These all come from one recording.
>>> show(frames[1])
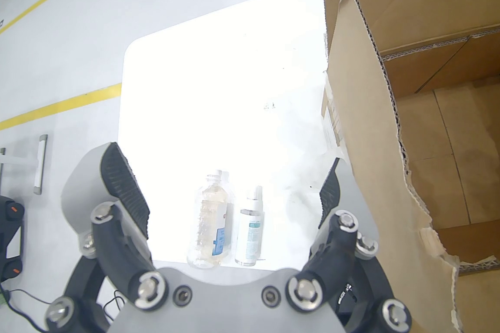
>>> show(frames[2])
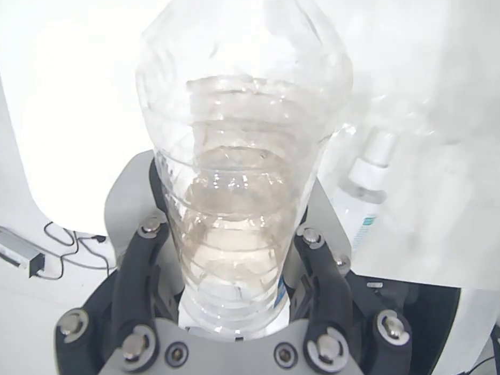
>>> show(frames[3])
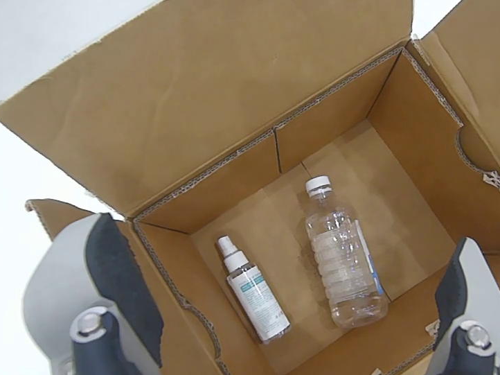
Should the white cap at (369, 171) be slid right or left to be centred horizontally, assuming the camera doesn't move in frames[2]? left
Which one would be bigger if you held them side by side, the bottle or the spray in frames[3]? the bottle
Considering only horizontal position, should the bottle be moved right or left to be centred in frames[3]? left
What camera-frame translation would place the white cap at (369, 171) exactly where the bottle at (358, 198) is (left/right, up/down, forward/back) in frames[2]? left by 0.8 centimetres; down by 2.1 centimetres; forward by 0.3 centimetres
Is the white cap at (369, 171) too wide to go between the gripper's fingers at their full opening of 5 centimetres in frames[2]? nope
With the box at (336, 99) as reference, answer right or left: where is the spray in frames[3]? left
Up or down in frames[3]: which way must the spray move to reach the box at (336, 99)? up
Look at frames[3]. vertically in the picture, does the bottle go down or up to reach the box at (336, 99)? up
